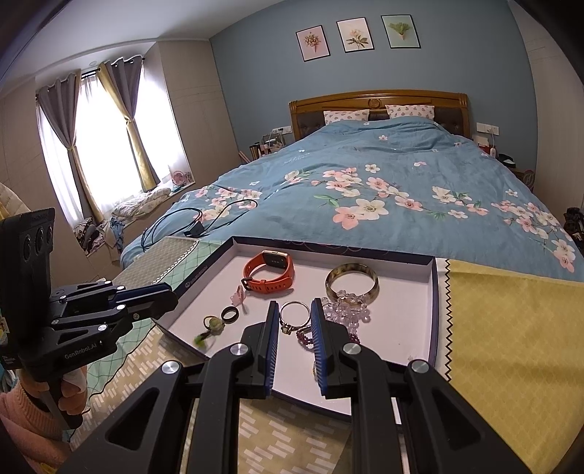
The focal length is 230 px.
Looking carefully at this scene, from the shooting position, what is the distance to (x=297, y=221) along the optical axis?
0.540m

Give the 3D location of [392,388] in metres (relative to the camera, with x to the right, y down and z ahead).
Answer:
(0.035, 0.049, 0.064)

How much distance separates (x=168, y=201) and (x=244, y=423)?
237.1cm

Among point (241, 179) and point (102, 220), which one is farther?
point (102, 220)

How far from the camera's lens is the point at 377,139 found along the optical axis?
52.67 inches

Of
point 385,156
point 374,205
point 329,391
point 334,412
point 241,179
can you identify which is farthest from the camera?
point 241,179

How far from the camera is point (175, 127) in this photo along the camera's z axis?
1.920 metres

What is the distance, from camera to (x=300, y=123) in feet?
6.843

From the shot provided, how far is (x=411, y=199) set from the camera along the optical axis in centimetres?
57.9

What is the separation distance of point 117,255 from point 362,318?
2201 mm

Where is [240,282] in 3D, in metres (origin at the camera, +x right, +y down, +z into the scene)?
(-0.073, 0.041, 0.304)

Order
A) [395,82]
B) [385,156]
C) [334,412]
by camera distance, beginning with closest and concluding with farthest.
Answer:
[334,412] < [385,156] < [395,82]

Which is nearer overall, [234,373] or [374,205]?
[234,373]

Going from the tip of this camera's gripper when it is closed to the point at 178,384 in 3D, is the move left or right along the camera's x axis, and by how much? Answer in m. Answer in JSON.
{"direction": "left", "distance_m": 0.040}

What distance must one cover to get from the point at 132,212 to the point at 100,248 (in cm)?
47.9

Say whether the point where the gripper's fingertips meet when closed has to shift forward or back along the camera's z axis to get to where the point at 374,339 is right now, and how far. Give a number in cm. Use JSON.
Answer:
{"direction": "forward", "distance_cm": 6.2}

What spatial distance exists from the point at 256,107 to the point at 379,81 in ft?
4.794

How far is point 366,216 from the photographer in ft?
1.664

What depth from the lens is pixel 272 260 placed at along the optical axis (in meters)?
0.306

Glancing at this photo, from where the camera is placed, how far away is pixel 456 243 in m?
0.375

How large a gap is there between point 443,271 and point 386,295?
0.082m

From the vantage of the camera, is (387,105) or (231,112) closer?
(387,105)

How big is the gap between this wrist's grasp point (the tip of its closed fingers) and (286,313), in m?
0.118

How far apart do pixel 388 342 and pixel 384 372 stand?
14.0cm

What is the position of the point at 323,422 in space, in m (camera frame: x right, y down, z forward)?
(0.024, 0.134, 0.139)

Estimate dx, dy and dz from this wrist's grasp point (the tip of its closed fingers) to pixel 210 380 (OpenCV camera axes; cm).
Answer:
(-2.8, 0.6, -6.8)

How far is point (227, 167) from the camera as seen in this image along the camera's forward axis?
268.5cm
